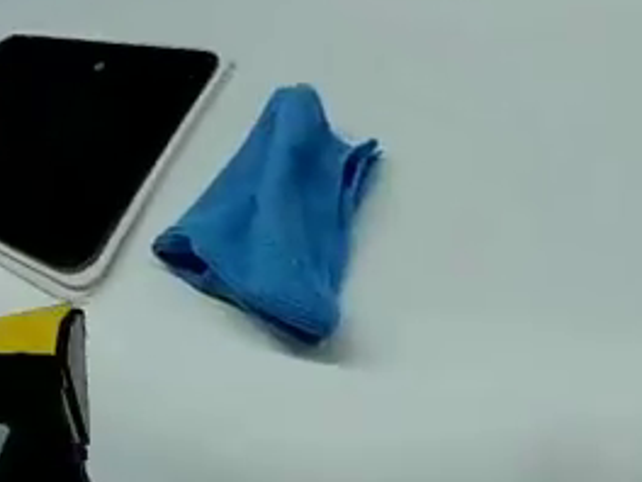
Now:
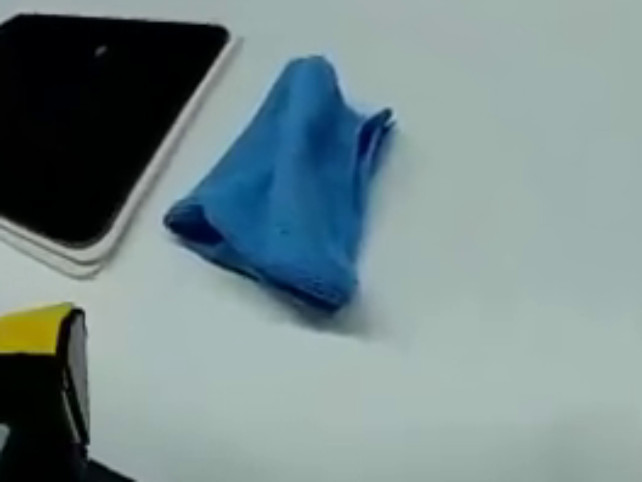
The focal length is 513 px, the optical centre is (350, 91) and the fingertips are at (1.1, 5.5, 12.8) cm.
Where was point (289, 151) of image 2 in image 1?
[275, 181]
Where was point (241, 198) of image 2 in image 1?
[227, 228]
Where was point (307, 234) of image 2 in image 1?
[291, 264]
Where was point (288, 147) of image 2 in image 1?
[273, 176]
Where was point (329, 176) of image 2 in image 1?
[314, 206]
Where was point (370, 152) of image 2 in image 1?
[355, 181]
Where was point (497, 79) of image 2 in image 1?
[485, 103]
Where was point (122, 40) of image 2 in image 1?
[116, 61]
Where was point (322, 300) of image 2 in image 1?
[304, 332]
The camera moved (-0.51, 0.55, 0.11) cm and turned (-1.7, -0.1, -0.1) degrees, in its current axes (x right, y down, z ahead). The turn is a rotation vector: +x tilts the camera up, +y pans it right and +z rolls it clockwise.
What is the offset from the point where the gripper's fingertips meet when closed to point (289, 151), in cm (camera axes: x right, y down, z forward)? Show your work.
Same point in image 1: (275, 181)
Lens distortion: small
Without the rotation = (275, 181) rotated by (1.7, 0.1, 0.1) degrees = (276, 165)
Shift in y = 165 - 151 = 14 px
Pixels from centre = 165 - 91 = 74 px
Depth = (focal length * move down - pixels from centre * move ahead) / shift = (513 * 0.55 - 74 * 0.11) / 14 = (282.15 - 8.14) / 14 = 274.01 / 14 = 19.6 cm
Right of the camera = (x - centre x) * depth / focal length = (289 - 350) * 19.6 / 513 = -2.3 cm
Down from the camera = (y - centre y) * depth / focal length = (151 - 91) * 19.6 / 513 = 2.3 cm
From the fingertips = (right, down, depth) - fingertips = (-2.3, 2.3, 19.6) - (1.1, 5.5, 12.8) = (-3.4, -3.2, 6.8) cm
Between the fingers? no
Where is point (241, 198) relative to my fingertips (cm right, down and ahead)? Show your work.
Same point in image 1: (227, 228)
Lens distortion: too large to triangulate
Estimated depth ≈ 18.8 cm
Right of the camera = (x - centre x) * depth / focal length = (241 - 350) * 18.8 / 513 = -4.0 cm
Down from the camera = (y - centre y) * depth / focal length = (198 - 91) * 18.8 / 513 = 3.9 cm
From the fingertips = (right, down, depth) - fingertips = (-4.0, 3.9, 18.8) - (1.1, 5.5, 12.8) = (-5.1, -1.6, 6.0) cm
Between the fingers? no
